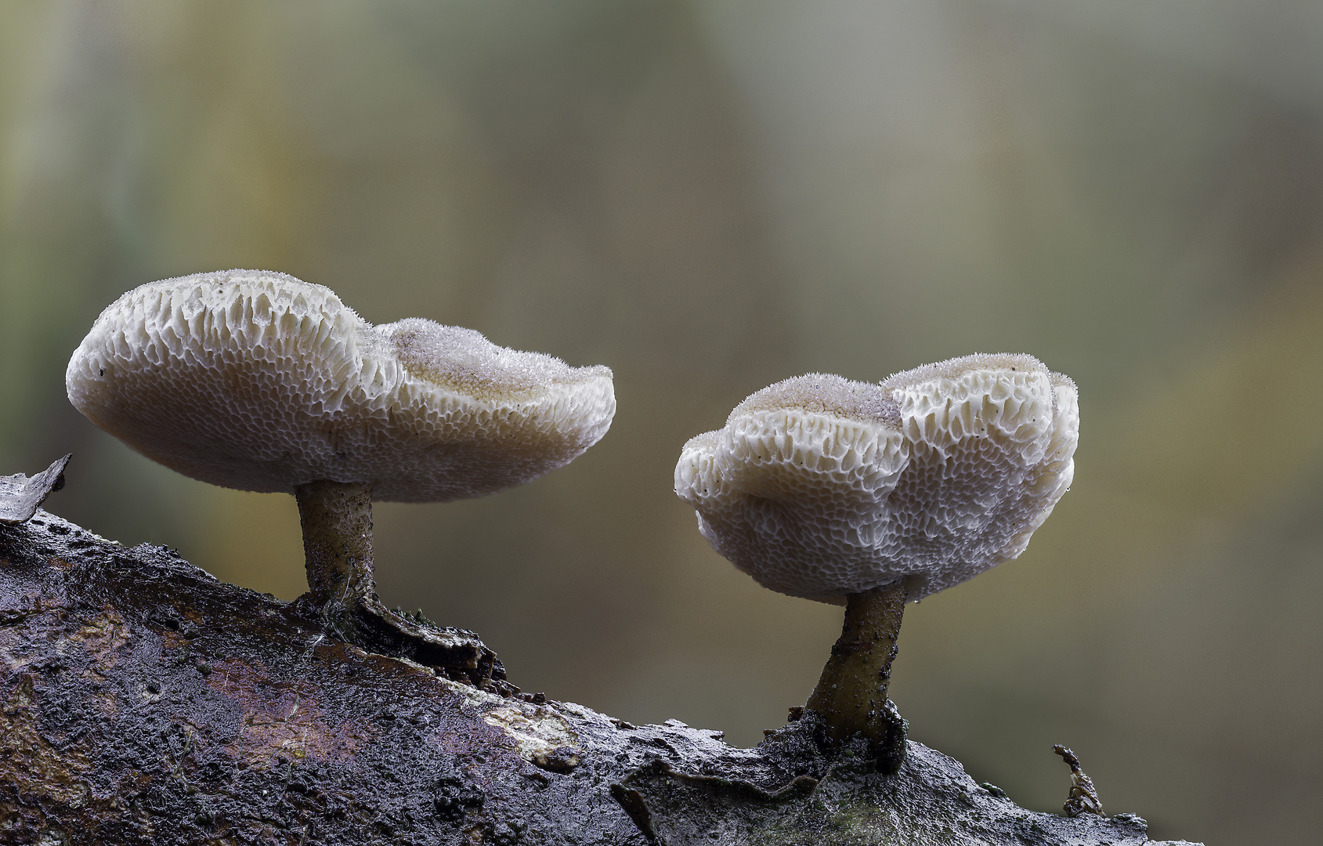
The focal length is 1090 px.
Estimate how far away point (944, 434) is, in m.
0.047
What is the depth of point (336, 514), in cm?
5.7
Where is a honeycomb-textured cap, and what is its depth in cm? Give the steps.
Location: (327, 393)
Edge pixels: (73, 358), (605, 429)
Size in pixels = sqrt((605 - 73)^2 + (429 - 358)^2) = 537 px
Actual size: about 2.4 cm
Depth = focal length * actual size / size in pixels = 1090 * 2.4 / 537 = 4.9 cm
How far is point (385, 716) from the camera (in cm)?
4.8
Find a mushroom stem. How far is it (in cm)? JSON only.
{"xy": [864, 673], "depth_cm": 5.3}
